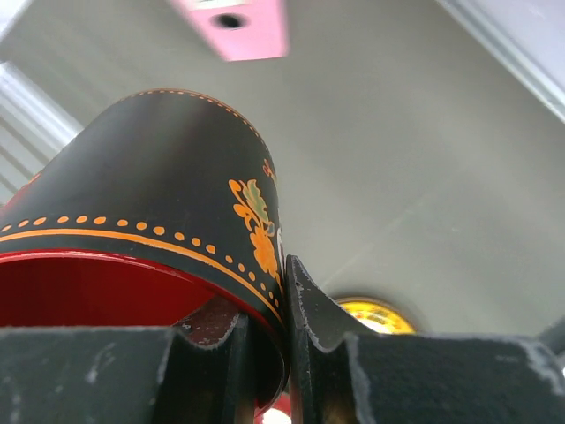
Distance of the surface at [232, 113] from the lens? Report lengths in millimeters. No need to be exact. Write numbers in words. one hundred forty-nine millimetres
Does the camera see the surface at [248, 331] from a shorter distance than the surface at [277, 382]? yep
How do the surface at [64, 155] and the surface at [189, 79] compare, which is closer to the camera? the surface at [64, 155]
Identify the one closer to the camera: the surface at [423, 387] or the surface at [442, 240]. the surface at [423, 387]
